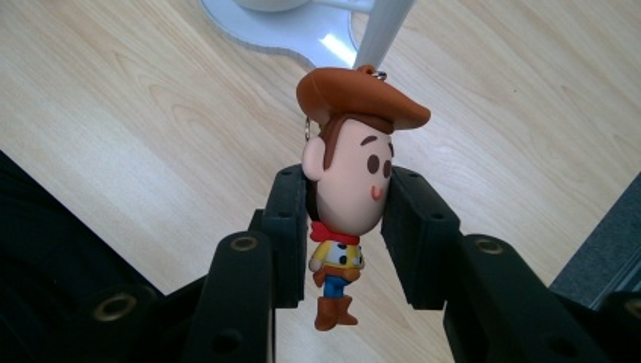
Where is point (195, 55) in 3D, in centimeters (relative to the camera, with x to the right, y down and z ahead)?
(-12.3, -12.4, 32.3)

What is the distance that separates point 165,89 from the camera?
1.050 ft

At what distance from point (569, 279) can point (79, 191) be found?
1286 millimetres

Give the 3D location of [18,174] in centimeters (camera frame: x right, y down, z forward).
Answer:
(-34.2, -0.7, 37.1)

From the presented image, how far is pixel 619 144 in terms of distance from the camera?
34.4 cm

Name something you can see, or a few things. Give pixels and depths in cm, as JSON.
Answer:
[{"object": "cowboy keychain", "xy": [348, 188], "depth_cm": 9.2}]

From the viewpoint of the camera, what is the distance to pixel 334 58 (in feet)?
1.040

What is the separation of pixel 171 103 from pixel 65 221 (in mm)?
192

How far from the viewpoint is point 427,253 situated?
0.251 ft

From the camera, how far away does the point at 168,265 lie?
1.024 ft

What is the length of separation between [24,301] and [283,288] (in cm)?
43.0

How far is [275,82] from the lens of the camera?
1.071 ft

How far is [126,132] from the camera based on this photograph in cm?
31.6

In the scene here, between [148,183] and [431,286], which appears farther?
[148,183]

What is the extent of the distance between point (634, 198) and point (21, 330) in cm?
156.4

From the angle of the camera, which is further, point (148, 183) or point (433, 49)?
point (433, 49)

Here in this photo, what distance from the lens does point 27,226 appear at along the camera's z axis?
1.192ft

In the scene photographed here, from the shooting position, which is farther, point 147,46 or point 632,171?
point 632,171
